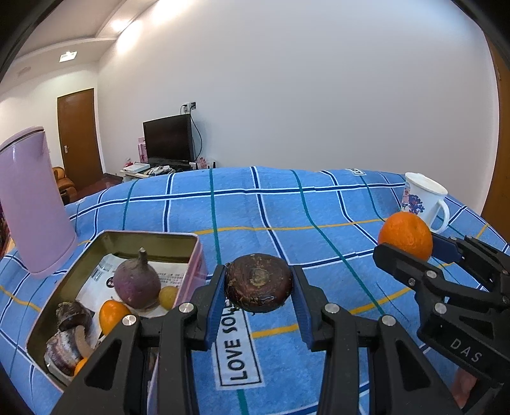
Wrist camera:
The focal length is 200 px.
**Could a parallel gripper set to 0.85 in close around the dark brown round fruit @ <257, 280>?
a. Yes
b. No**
b.

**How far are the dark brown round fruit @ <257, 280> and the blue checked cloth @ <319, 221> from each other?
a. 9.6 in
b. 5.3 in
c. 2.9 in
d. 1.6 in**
a.

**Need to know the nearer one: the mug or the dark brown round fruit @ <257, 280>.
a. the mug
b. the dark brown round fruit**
b.

